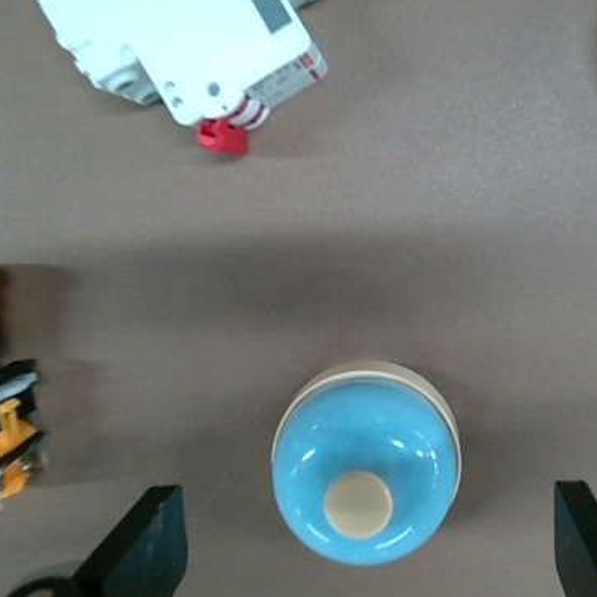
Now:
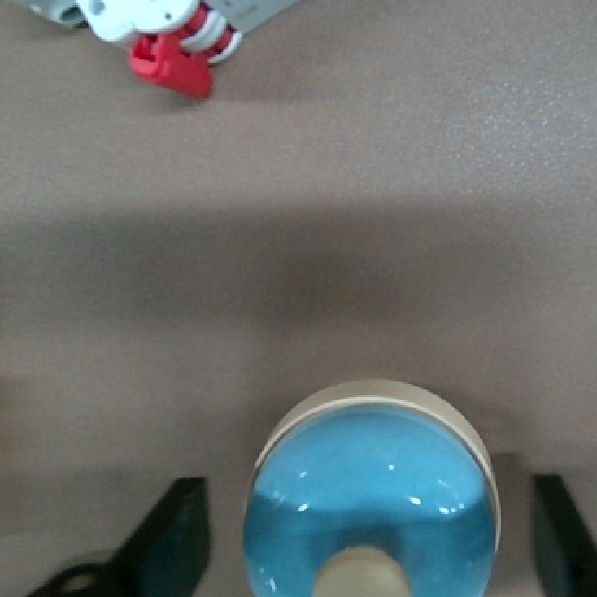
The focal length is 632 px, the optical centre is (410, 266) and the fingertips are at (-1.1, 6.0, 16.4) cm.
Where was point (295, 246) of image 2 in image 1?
[308, 262]
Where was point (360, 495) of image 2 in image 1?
[357, 439]
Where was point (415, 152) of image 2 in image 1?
[396, 192]
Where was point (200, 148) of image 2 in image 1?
[239, 191]
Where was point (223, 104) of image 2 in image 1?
[256, 159]
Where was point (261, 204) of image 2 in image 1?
[283, 231]
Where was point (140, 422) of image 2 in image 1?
[194, 393]
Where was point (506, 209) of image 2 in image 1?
[463, 233]
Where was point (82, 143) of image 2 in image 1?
[151, 188]
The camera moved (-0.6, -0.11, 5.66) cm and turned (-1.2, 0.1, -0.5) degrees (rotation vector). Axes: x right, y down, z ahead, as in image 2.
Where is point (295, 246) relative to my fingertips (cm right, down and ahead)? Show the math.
In image 1: (308, 262)
Lens distortion: small, but the parallax is too slight for a reliable depth
Depth by eye ≈ 15.7 cm
Right of the camera = (x - centre x) × depth / focal length = (295 - 410) × 15.7 / 632 = -2.9 cm
Down from the camera = (y - centre y) × depth / focal length = (246 - 266) × 15.7 / 632 = -0.5 cm
Offset = (right, down, depth) - fingertips = (-2.9, -0.5, 15.7) - (-1.1, 6.0, 16.4) = (-1.8, -6.5, -0.7) cm
Is that point where the fingertips would close? no
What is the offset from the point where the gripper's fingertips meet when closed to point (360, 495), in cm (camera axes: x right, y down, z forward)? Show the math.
In image 1: (357, 439)
Lens distortion: small
With the camera's turn undone = (357, 439) rotated by (1.2, -0.1, 0.5) degrees = (355, 424)
Parallax in y = 424 - 495 = -71 px
Pixels from centre = 424 - 266 = 158 px
Depth = (focal length × move down - pixels from centre × move ahead) / parallax = (632 × (-0.11) - 158 × 5.66) / (-71) = (-69.52 - 894.28) / (-71) = -963.8 / (-71) = 13.6 cm
Right of the camera = (x - centre x) × depth / focal length = (360 - 410) × 13.6 / 632 = -1.1 cm
Down from the camera = (y - centre y) × depth / focal length = (495 - 266) × 13.6 / 632 = 4.9 cm
Offset = (right, down, depth) - fingertips = (-1.1, 4.9, 13.6) - (-1.1, 6.0, 16.4) = (0.0, -1.1, -2.8) cm
Is that point where the fingertips would close? maybe
